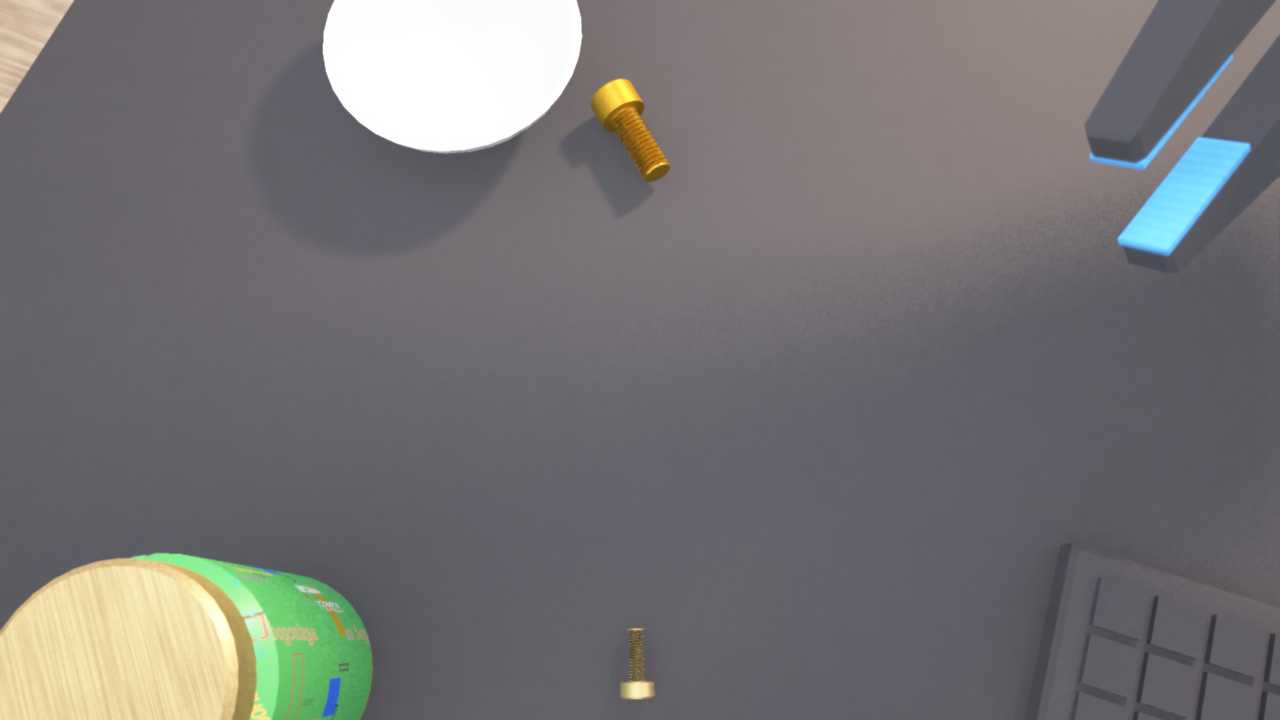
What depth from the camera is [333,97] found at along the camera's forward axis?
39.0cm

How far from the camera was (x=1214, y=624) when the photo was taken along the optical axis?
12.22 inches

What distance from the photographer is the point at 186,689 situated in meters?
0.22

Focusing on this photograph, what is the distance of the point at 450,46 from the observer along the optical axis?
391 mm

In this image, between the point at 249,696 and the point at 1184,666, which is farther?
the point at 1184,666

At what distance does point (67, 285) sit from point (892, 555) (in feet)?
1.08

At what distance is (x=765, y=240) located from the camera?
0.37 metres

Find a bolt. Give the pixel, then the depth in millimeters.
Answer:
(636, 670), 316 millimeters

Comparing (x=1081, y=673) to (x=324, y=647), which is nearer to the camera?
(x=324, y=647)

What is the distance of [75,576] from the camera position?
228 mm

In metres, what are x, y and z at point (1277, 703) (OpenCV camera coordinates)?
(0.204, 0.110, 0.303)

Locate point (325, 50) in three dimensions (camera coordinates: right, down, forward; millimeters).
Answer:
(-120, -118, 361)

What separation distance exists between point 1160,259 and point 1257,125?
0.112 ft

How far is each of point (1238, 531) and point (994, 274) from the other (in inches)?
4.88

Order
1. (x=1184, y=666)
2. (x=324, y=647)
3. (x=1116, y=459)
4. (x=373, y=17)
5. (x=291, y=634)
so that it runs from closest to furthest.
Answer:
1. (x=291, y=634)
2. (x=324, y=647)
3. (x=1184, y=666)
4. (x=1116, y=459)
5. (x=373, y=17)

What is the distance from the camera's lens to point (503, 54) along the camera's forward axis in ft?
1.28

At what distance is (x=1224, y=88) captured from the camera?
0.39 meters

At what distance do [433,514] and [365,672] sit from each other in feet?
0.19
